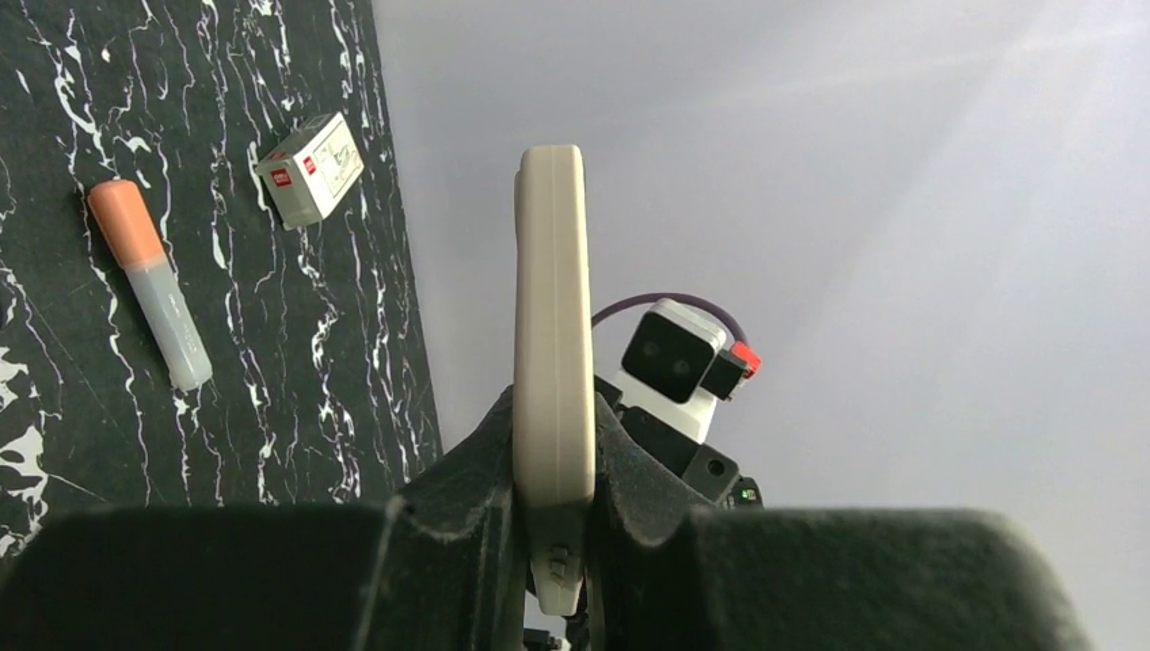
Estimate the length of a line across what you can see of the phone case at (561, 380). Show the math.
Actual size ≈ 1.3 cm
Opposite edges: (514, 380), (593, 380)
Apparent size = 593 - 514 = 79 px
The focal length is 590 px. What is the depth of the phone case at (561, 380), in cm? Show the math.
Distance = focal length * actual size / apparent size = 590 * 1.3 / 79 = 9.7 cm
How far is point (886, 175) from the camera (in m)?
0.696
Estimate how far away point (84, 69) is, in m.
0.306
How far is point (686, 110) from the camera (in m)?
0.723
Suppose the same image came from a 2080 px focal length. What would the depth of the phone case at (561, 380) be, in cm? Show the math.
Distance = focal length * actual size / apparent size = 2080 * 1.3 / 79 = 34.2 cm
